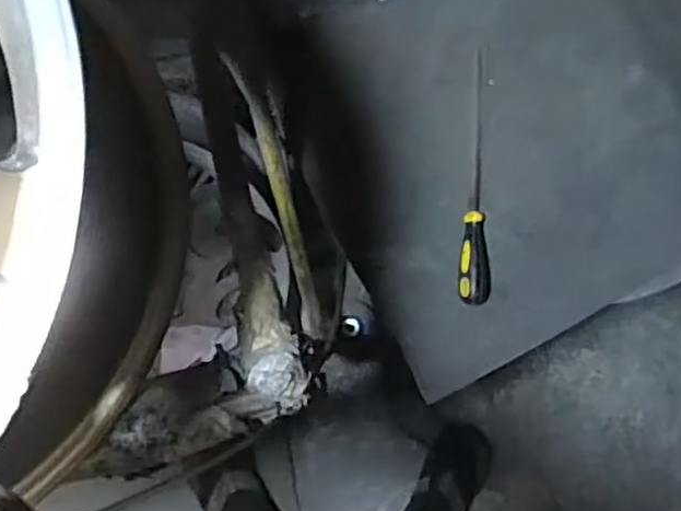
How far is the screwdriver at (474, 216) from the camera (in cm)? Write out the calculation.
Edges: (477, 49), (477, 305)
Actual span across the view ~ 28.7 cm
Apparent span = 305 - 49 = 256 px
Focal length ~ 730 px
Distance from the camera = focal length * actual span / apparent span = 730 * 28.7 / 256 = 81.8 cm
